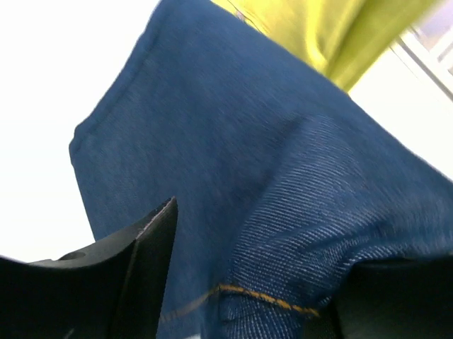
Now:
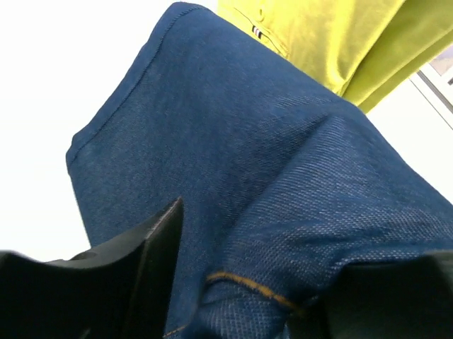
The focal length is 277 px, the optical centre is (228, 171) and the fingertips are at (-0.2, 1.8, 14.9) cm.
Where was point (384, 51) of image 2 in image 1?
[362, 25]
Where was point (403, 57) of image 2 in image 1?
[380, 29]
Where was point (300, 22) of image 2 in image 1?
[279, 1]
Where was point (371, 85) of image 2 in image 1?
[351, 59]
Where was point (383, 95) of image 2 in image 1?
[364, 70]
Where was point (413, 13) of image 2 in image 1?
out of view
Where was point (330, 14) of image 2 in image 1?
out of view
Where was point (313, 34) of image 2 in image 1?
[292, 13]
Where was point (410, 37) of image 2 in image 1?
[384, 8]
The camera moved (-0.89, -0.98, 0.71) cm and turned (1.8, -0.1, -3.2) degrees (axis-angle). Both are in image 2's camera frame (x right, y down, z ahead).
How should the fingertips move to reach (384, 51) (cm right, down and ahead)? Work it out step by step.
In image 1: (362, 25)
Lens distortion: small
Corrected for the turn = (362, 25) rotated by (-1.8, 0.1, 3.2) degrees = (368, 43)
Parallax in x = 368 - 384 = -16 px
Pixels from centre = 368 - 228 = 140 px
Depth = (focal length * move right - pixels from centre * move ahead) / parallax = (277 * (-0.89) - 140 * 0.71) / (-16) = (-246.53 - 99.4) / (-16) = -345.93 / (-16) = 21.6 cm
Right of the camera ~ 12.3 cm
Down from the camera ~ -9.5 cm
Offset = (right, down, depth) - fingertips = (12.3, -9.5, 21.6) - (-0.2, 1.8, 14.9) = (12.5, -11.3, 6.7) cm
Between the fingers? no
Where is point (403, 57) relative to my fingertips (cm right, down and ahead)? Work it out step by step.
In image 1: (380, 29)
Lens distortion: small
Corrected for the turn = (380, 29) rotated by (-1.8, 0.1, 3.2) degrees = (386, 48)
Parallax in x = 386 - 403 = -17 px
Pixels from centre = 386 - 228 = 158 px
Depth = (focal length * move right - pixels from centre * move ahead) / parallax = (277 * (-0.89) - 158 * 0.71) / (-17) = (-246.53 - 112.18) / (-17) = -358.71 / (-17) = 21.1 cm
Right of the camera ~ 13.5 cm
Down from the camera ~ -8.8 cm
Offset = (right, down, depth) - fingertips = (13.5, -8.8, 21.1) - (-0.2, 1.8, 14.9) = (13.7, -10.6, 6.2) cm
Between the fingers? no
